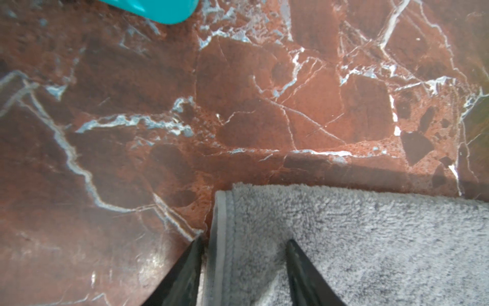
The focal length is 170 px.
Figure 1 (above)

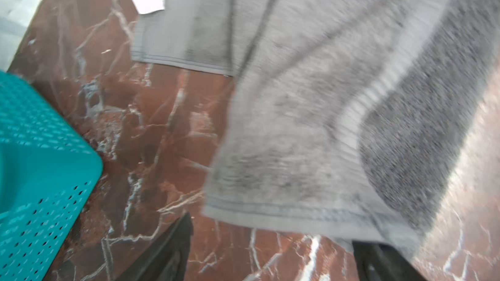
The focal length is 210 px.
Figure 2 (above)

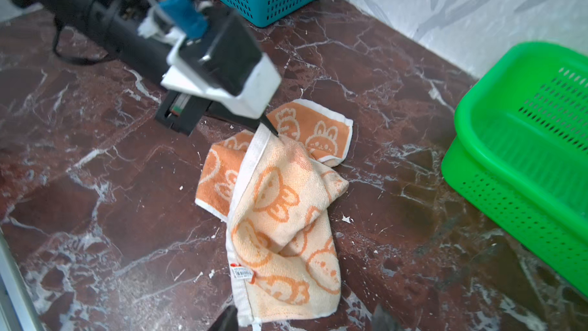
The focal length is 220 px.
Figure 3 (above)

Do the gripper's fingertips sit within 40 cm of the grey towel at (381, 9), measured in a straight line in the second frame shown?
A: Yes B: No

A: Yes

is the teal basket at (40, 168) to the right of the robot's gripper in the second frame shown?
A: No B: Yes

A: No

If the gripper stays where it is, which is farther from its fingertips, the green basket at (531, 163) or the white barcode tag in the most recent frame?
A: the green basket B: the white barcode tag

A: the green basket

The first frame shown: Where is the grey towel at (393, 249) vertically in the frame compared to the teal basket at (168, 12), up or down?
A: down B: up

A: down

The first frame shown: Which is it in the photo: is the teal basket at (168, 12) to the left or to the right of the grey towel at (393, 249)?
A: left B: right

A: left

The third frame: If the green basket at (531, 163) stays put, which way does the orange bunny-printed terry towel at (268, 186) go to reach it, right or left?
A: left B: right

B: right

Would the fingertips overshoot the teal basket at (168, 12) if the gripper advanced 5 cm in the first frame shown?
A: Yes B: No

A: Yes

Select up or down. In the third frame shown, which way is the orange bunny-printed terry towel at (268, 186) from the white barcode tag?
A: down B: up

B: up

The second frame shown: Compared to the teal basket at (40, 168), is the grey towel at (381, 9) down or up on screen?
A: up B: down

A: up

